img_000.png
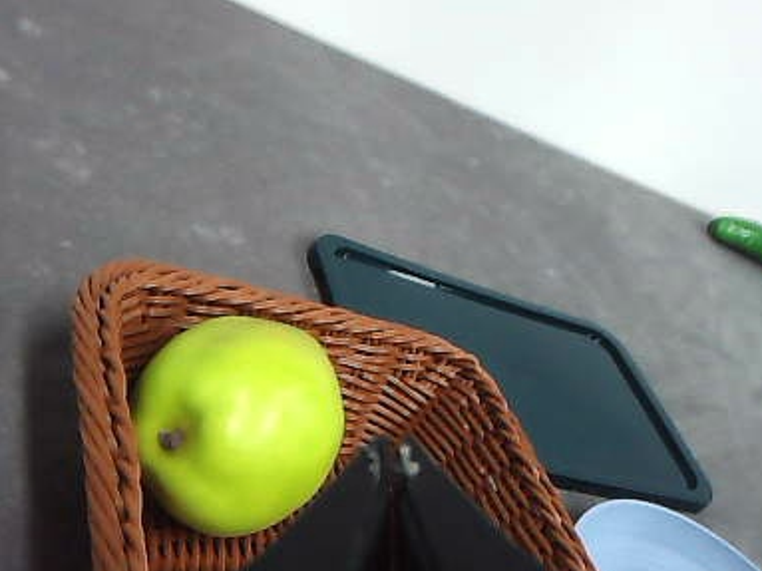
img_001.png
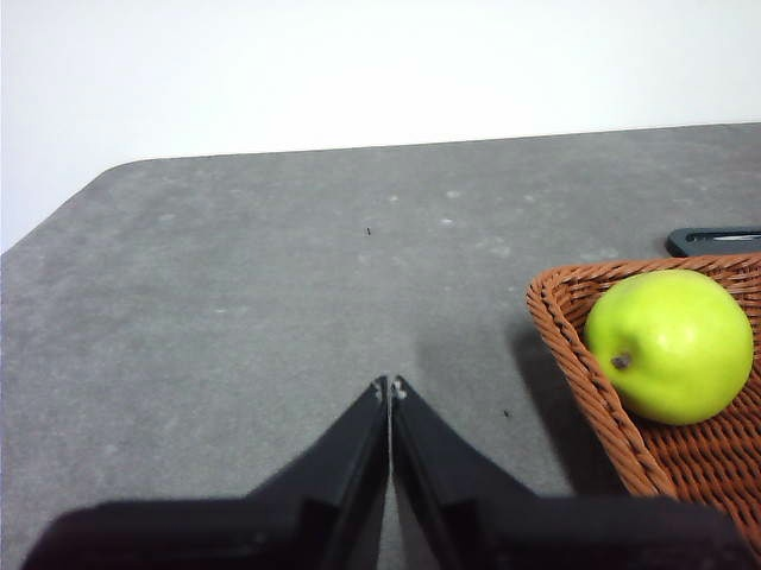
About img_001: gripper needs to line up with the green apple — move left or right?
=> Right.
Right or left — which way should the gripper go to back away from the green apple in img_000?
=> Right.
